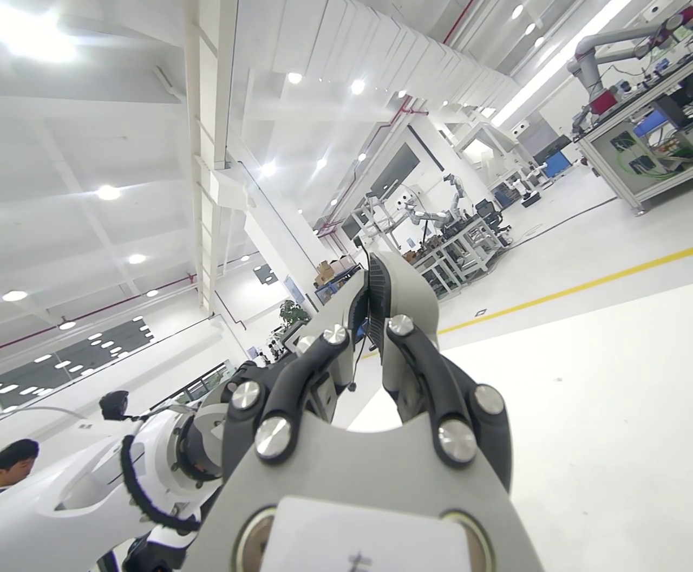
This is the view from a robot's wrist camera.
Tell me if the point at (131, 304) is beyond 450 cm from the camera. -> yep
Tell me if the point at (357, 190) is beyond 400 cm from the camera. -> yep
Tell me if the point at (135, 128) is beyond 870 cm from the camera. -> nope
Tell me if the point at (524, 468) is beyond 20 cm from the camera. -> yep
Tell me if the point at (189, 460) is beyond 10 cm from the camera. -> yep
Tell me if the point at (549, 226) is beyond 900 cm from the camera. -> nope
